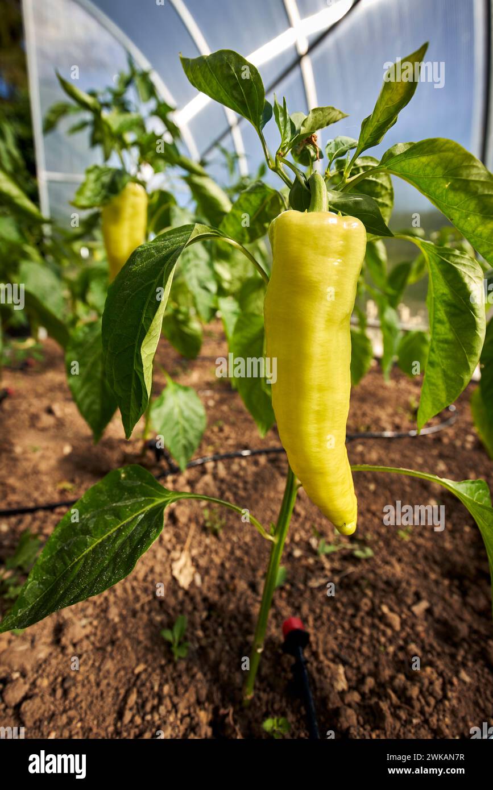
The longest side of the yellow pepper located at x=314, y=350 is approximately 157 millimeters.
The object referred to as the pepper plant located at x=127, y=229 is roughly 419 millimeters long.
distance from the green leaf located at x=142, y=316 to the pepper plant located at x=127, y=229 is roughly 307 millimeters
